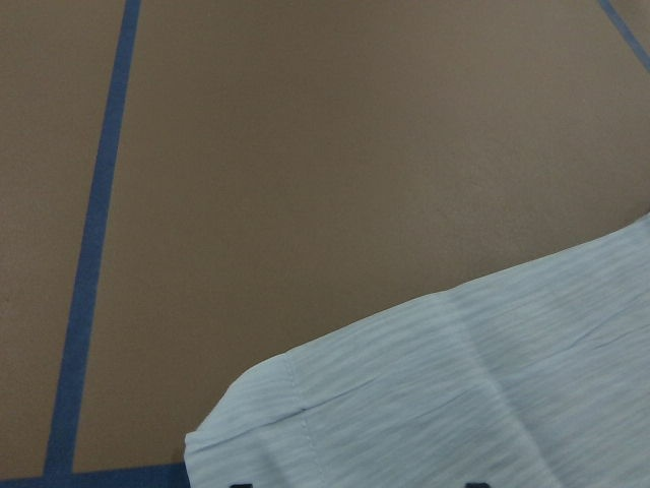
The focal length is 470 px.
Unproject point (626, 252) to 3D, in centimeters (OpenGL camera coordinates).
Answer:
(17.1, -0.3, -26.9)

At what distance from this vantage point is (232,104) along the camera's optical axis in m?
0.29

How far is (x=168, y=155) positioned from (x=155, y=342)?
108mm

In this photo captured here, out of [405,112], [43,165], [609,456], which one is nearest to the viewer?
[609,456]

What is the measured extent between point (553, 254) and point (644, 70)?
22.3 centimetres

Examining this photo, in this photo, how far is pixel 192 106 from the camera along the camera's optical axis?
0.28 meters

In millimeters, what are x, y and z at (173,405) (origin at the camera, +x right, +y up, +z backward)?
(-62, -64, -192)

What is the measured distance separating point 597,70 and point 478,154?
0.15m

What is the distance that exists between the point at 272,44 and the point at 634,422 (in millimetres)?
302

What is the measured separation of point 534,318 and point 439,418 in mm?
76

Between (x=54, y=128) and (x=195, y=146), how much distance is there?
0.249 ft

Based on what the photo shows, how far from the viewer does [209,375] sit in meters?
0.20

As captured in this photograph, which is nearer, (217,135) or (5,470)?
(5,470)

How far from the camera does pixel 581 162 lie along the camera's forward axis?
30.5 centimetres

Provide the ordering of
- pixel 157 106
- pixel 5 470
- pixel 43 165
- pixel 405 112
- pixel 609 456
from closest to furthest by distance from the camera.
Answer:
pixel 5 470 < pixel 609 456 < pixel 43 165 < pixel 157 106 < pixel 405 112

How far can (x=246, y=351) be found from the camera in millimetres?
208

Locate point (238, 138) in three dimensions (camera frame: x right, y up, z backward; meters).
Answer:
(-0.050, 0.062, -0.273)

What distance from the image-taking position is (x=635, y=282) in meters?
0.26

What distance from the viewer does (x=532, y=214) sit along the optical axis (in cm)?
27.5

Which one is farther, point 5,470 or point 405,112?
point 405,112

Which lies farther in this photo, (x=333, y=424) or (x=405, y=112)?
(x=405, y=112)

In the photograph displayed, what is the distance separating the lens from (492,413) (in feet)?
0.68

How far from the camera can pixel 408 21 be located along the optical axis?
14.25 inches
